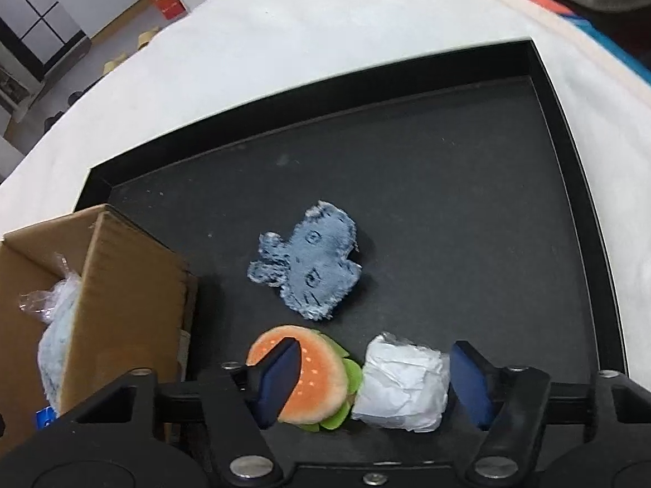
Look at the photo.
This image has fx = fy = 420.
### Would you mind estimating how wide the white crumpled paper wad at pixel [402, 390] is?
About 3.9 centimeters, judging by the image.

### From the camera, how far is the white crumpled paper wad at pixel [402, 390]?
Around 17.3 centimeters.

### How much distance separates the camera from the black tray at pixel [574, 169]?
19.1 centimeters.

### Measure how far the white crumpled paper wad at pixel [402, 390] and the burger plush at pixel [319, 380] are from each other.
Straight line: 3.8 centimeters.

